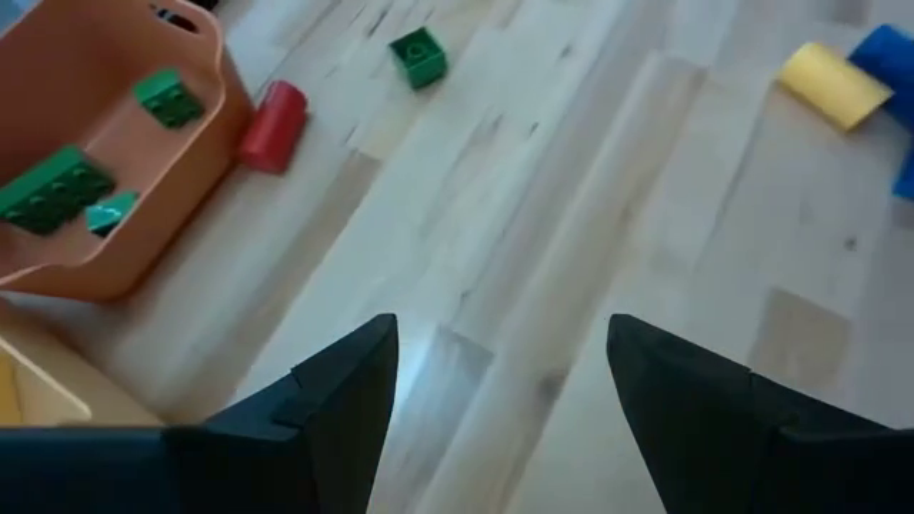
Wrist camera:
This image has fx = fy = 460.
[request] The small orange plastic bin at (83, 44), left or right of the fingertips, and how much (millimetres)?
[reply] My estimate is 284 millimetres left.
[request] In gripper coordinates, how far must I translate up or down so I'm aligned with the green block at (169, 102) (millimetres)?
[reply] You'd move 51 millimetres up.
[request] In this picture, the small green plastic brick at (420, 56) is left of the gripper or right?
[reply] Going by the photo, left.
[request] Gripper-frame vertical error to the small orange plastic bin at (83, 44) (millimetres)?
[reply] It's 90 millimetres up.
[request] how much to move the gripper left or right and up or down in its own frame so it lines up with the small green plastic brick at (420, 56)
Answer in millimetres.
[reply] Shift 41 millimetres left and 82 millimetres up.
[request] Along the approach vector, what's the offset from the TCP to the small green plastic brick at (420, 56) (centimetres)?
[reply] The small green plastic brick at (420, 56): 27.3 centimetres.
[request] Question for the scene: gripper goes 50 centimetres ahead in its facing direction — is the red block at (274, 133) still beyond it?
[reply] Nope.
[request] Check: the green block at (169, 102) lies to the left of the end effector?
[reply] Yep.
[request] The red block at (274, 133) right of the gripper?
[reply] Nope.
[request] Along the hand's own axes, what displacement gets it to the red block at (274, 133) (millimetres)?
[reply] Move 142 millimetres left, 30 millimetres up and 237 millimetres forward.
